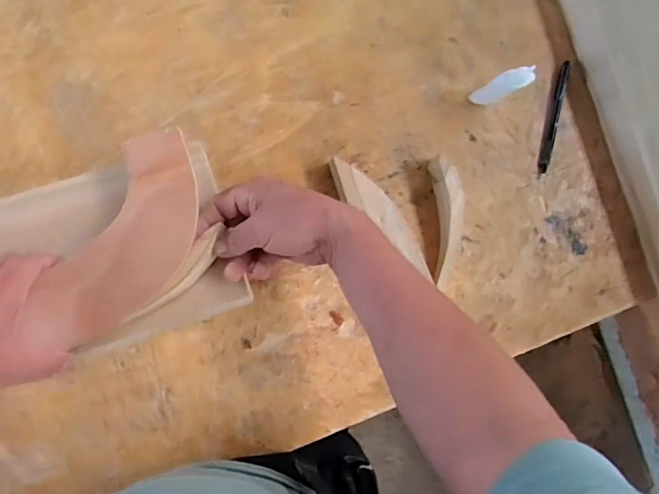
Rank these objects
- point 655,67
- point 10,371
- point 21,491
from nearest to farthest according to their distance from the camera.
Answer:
1. point 10,371
2. point 21,491
3. point 655,67

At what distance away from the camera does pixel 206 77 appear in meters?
0.546

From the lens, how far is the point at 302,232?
16.58 inches

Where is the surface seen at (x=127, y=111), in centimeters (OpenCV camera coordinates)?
(-22.1, -14.8, 54.0)

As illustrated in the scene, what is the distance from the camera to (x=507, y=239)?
60.2 centimetres

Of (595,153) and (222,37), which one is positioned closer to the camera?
(222,37)

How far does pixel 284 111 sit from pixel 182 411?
353 mm

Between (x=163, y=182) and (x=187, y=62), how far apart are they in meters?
0.185

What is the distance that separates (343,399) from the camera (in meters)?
0.563

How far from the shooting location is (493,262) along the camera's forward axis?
59.8 centimetres

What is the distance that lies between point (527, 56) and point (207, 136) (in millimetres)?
395

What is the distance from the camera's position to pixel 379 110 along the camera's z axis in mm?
582

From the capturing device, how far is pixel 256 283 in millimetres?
553

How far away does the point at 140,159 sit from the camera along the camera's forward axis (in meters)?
0.432

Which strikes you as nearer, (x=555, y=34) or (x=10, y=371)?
(x=10, y=371)

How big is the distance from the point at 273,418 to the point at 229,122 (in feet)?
1.093

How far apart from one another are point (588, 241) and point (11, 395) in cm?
68.2

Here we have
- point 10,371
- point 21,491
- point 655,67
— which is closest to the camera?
point 10,371

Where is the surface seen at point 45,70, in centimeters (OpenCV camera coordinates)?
(-30.6, -19.0, 53.1)

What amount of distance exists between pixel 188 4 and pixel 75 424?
18.60 inches

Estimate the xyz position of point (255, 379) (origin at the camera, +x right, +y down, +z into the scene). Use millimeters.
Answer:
(-82, 148, 547)

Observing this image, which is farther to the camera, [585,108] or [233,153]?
[585,108]

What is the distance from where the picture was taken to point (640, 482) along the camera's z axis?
5.533 ft
